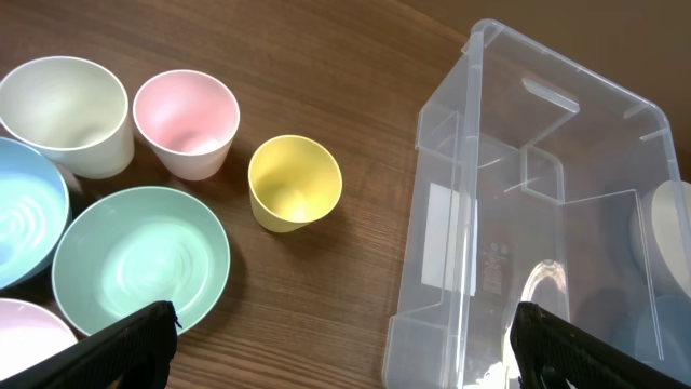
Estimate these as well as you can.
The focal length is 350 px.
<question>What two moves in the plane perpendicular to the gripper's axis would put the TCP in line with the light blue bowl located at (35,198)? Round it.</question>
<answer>left: 26 centimetres; down: 6 centimetres</answer>
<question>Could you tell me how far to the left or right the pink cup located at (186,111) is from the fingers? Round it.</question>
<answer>left: 15 centimetres</answer>
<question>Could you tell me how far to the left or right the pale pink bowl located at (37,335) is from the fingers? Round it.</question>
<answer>left: 23 centimetres</answer>
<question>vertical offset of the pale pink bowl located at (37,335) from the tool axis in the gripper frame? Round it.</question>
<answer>down: 13 centimetres</answer>
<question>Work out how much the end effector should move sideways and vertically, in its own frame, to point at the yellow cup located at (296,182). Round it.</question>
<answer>left: 5 centimetres; down: 7 centimetres</answer>
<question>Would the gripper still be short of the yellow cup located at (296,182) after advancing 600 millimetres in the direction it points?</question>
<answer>no</answer>
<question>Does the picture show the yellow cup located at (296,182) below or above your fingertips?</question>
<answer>above</answer>
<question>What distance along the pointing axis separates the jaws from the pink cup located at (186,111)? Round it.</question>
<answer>approx. 25 centimetres</answer>
